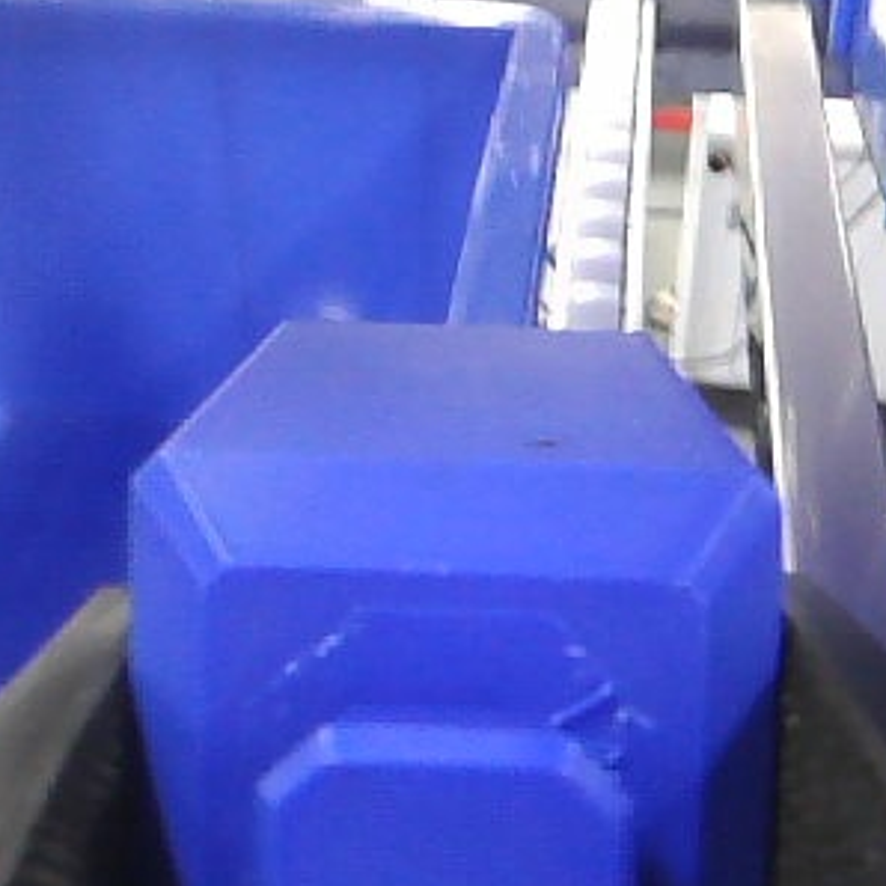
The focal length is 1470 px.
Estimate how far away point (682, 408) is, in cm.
12.1
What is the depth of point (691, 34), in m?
0.964
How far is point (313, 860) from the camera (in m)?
0.088
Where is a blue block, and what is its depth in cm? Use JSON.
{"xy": [459, 566], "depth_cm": 8.7}
